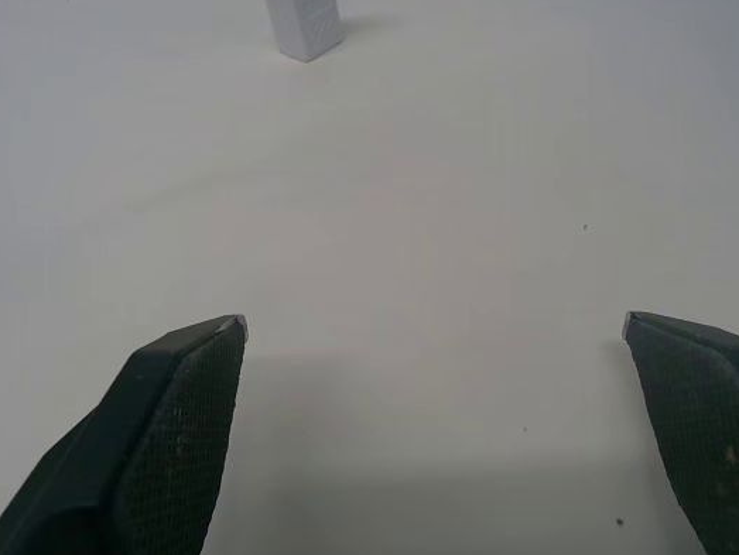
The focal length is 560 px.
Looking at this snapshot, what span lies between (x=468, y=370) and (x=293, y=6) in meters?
0.137

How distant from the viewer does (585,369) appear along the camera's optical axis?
10.6cm

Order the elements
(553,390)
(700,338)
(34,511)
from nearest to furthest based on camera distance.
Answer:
1. (34,511)
2. (700,338)
3. (553,390)

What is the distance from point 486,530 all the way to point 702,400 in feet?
0.130

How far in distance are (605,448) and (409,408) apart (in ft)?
0.117

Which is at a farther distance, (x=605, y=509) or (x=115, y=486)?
(x=605, y=509)

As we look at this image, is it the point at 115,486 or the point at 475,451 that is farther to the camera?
the point at 475,451

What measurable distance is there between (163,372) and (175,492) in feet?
0.049

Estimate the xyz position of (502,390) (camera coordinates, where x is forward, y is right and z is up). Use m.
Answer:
(0.106, 0.026, -0.022)

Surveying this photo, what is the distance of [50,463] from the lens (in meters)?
0.062

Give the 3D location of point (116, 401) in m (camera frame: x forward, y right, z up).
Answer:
(0.067, -0.030, -0.015)

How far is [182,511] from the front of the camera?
70 millimetres

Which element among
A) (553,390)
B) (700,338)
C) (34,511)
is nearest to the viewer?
(34,511)

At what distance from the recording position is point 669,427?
81mm

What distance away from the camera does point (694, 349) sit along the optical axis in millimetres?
77

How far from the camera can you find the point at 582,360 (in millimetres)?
107

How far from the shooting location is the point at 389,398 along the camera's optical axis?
0.350ft

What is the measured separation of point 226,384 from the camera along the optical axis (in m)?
0.089

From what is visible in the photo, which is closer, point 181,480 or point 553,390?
point 181,480

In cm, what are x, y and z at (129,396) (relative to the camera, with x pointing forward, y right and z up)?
(6.8, -2.9, -1.4)

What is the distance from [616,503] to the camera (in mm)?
88
